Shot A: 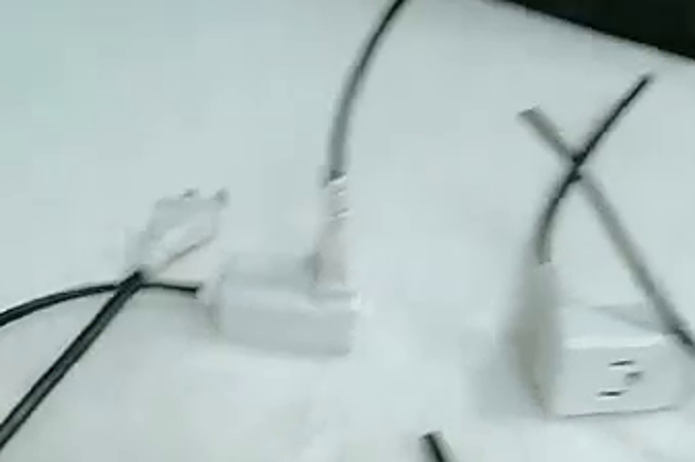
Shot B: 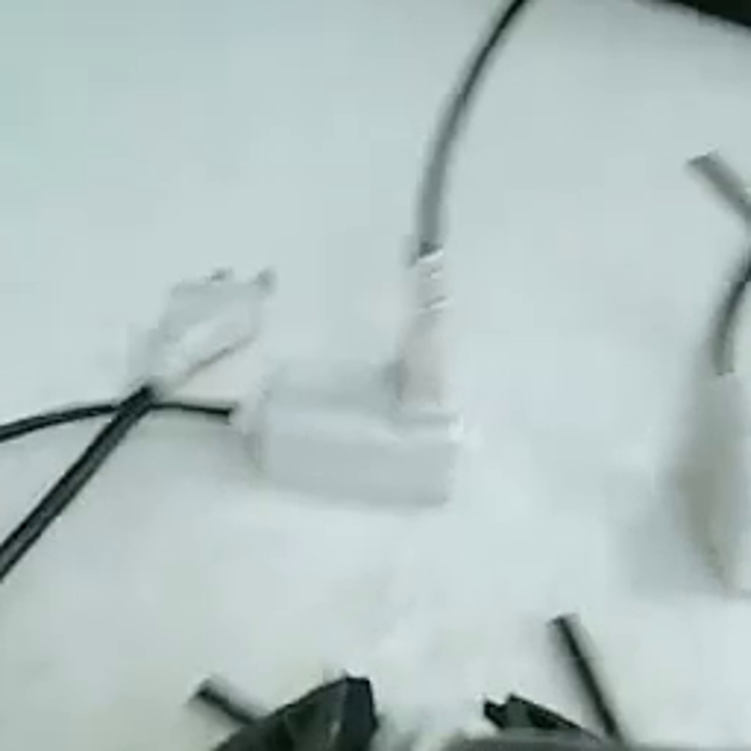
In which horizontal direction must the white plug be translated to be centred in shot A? right
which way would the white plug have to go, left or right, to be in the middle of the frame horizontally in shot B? right
